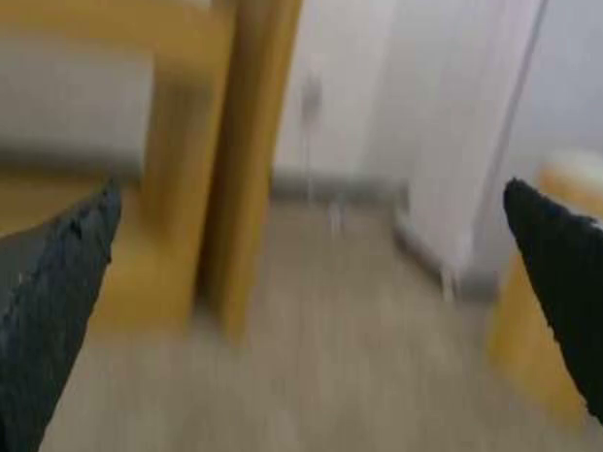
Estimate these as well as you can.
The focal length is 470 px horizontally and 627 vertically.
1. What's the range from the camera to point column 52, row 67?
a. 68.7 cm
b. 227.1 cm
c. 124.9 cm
c. 124.9 cm
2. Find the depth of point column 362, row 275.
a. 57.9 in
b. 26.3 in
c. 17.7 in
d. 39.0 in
a. 57.9 in
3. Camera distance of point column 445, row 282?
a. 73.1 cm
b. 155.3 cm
b. 155.3 cm
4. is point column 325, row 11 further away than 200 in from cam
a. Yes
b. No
b. No
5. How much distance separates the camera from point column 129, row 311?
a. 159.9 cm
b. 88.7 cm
b. 88.7 cm
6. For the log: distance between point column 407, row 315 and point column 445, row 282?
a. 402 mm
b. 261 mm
b. 261 mm
